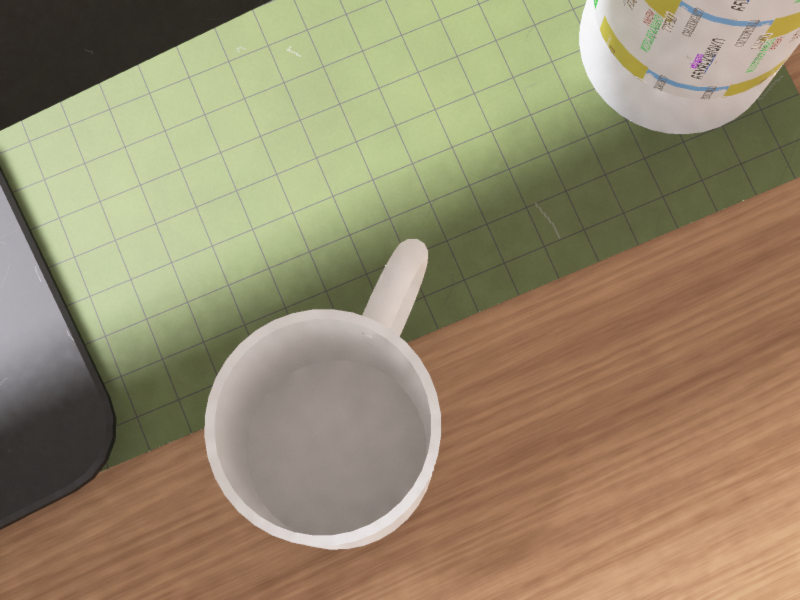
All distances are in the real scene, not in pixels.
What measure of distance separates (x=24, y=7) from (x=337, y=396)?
0.695ft

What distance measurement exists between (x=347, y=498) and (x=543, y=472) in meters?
0.072

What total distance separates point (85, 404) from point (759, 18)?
26.6 cm

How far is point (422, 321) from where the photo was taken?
50.9 centimetres

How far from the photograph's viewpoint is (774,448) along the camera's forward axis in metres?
0.501

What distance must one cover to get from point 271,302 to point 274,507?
76 millimetres

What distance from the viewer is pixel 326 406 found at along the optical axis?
0.500 m

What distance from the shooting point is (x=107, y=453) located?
49.4 centimetres

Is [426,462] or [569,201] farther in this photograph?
[569,201]

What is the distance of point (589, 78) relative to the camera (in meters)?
0.527

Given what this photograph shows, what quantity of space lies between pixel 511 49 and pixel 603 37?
0.169 ft

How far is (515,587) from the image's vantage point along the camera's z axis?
49.2cm

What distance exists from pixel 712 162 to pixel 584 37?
0.068 meters

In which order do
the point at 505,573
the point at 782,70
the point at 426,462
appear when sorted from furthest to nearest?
the point at 782,70
the point at 505,573
the point at 426,462

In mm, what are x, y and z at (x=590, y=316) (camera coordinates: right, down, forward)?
(71, 6, 511)

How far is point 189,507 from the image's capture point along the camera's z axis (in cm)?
49.8

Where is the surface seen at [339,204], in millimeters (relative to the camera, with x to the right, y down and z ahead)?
(-23, -36, 518)

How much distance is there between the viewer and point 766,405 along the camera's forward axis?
50.4 centimetres

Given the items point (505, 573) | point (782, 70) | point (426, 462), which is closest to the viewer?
point (426, 462)

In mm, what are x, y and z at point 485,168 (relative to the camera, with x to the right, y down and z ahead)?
(32, -50, 521)

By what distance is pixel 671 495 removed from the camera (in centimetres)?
49.8

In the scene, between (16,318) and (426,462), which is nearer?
(426,462)

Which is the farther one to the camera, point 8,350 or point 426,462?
point 8,350
